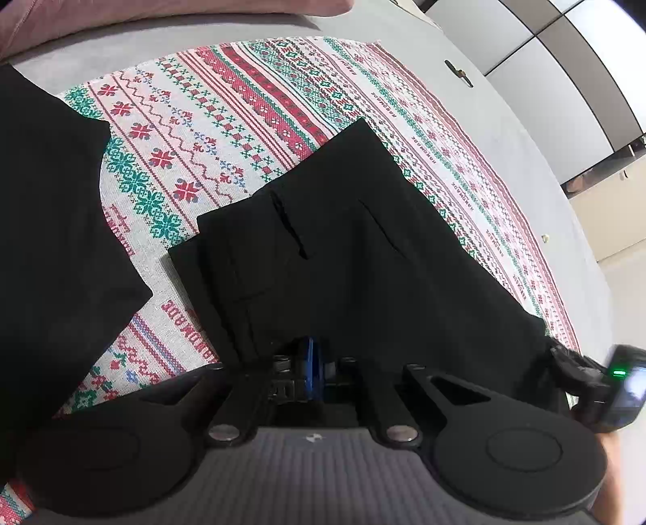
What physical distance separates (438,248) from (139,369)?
0.214m

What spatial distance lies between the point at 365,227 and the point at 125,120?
17.6 centimetres

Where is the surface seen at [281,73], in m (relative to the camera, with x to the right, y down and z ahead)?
(-0.032, -0.183, 0.231)

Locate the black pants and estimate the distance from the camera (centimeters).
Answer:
(342, 242), 18.1 centimeters

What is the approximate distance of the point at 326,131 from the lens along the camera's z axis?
0.227 metres

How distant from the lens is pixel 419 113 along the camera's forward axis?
13.14 inches

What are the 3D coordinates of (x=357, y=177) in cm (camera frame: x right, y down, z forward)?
(2.8, -6.4, 19.7)

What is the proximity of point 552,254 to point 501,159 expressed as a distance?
206 millimetres

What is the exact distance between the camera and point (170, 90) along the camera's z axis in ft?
0.559

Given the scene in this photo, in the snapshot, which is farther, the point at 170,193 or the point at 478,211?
the point at 478,211

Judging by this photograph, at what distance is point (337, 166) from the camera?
19.4cm

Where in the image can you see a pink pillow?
[120, 12]

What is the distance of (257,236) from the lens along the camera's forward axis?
154 mm

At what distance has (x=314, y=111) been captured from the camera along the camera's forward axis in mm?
231

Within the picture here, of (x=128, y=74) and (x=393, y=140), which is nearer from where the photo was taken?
(x=128, y=74)

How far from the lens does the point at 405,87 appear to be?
34.8 centimetres

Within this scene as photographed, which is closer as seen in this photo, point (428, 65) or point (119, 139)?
point (119, 139)

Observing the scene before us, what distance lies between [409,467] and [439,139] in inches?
14.62

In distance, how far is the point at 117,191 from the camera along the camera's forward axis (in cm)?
13.4
